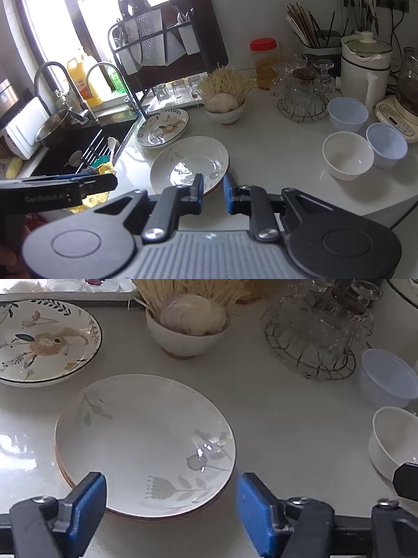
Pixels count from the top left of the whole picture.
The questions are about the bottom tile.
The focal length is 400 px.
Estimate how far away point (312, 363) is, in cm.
58.9
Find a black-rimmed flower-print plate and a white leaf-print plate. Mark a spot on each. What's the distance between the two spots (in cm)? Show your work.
Black-rimmed flower-print plate: pixel (36, 340), depth ≈ 52.8 cm
White leaf-print plate: pixel (145, 444), depth ≈ 43.1 cm
Offset in the image plane ≈ 20.4 cm
Depth offset = 52.8 - 43.1 = 9.7 cm
Straight-line distance = sqrt(offset in the image plane^2 + depth offset^2) = sqrt(20.4^2 + 9.7^2) = 22.6 cm
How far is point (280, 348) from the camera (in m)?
0.617
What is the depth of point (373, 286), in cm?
58.1
